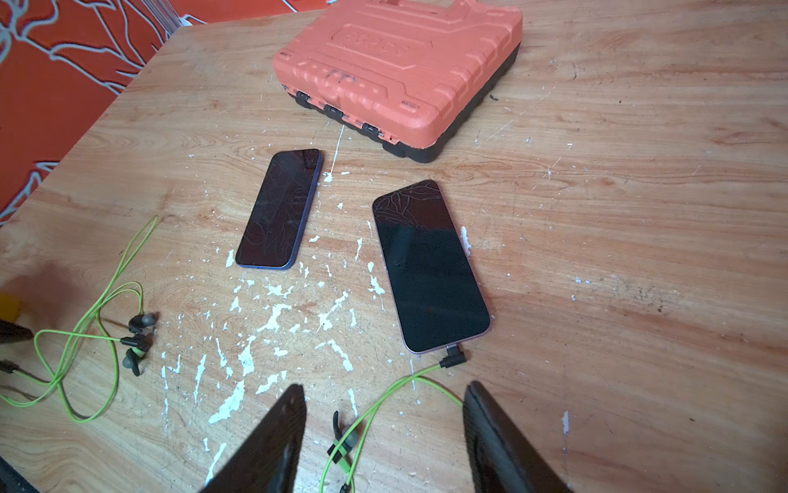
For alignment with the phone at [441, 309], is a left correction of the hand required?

no

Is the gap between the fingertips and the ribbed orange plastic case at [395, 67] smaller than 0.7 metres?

yes

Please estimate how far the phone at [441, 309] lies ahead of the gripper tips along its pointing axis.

about 117 millimetres

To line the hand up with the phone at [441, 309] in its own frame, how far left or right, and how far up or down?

right 44 millimetres / down 60 millimetres

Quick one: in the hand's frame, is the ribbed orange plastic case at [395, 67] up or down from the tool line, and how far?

up 111 millimetres

